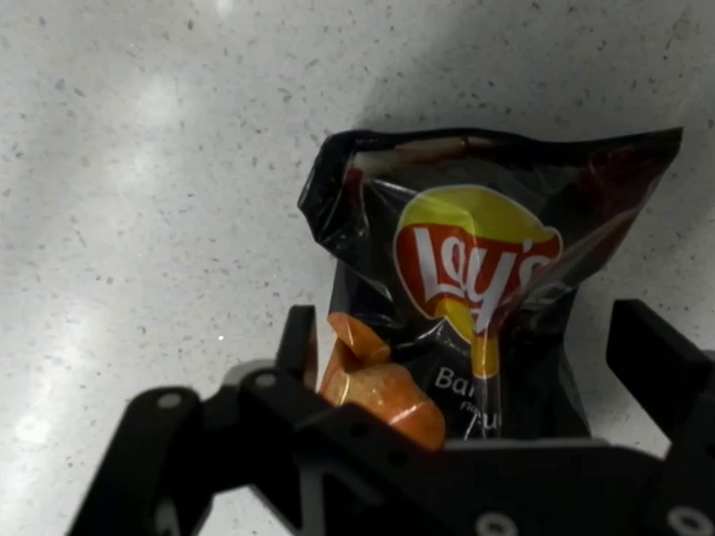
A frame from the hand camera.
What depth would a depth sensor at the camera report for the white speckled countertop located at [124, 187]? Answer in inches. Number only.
8.1

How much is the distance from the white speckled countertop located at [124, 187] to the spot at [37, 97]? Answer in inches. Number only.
1.6

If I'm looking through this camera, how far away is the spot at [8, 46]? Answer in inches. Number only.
7.4

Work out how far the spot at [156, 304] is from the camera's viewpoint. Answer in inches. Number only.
8.6

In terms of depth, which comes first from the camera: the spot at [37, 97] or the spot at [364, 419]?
spot at [364, 419]

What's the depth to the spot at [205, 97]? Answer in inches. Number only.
7.8

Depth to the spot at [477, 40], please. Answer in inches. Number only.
7.7

